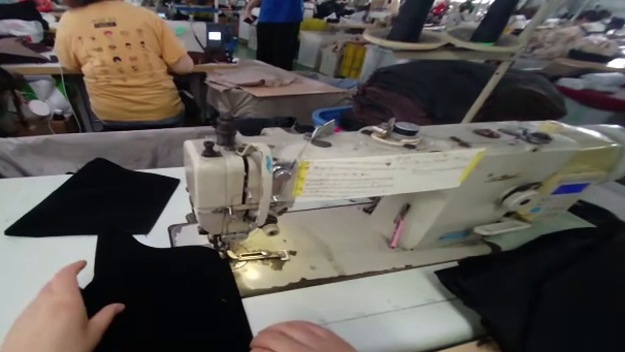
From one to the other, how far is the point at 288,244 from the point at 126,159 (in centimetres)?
74.6

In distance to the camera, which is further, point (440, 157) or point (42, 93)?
point (42, 93)

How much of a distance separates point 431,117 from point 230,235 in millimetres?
786

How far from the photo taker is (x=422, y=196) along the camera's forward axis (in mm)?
465

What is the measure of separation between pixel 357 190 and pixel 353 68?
493.5 centimetres

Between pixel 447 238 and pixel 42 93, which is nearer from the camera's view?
pixel 447 238

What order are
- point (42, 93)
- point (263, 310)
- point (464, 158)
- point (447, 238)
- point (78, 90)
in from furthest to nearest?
point (78, 90)
point (42, 93)
point (447, 238)
point (464, 158)
point (263, 310)

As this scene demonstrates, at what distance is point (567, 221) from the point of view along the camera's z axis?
666 millimetres

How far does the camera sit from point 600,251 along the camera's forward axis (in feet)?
1.60

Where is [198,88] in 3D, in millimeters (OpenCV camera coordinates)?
(-732, -729, 2062)

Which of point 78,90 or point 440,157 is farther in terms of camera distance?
point 78,90

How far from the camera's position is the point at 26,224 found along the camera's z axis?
38.6 cm

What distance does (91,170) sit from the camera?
1.758ft

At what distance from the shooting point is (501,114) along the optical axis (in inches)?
42.41

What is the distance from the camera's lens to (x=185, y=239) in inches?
16.91

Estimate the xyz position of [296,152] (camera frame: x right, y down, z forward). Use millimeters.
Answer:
(-17, -28, 310)

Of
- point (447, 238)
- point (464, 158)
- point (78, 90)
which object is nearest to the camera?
point (464, 158)

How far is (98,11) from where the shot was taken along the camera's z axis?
1.15 metres

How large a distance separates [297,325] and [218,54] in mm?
1932

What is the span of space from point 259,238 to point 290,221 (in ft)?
0.25

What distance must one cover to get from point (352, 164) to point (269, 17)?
9.914 feet

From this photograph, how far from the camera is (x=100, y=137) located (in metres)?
0.88

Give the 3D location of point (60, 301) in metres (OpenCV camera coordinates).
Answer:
(-0.225, 0.148, 0.231)
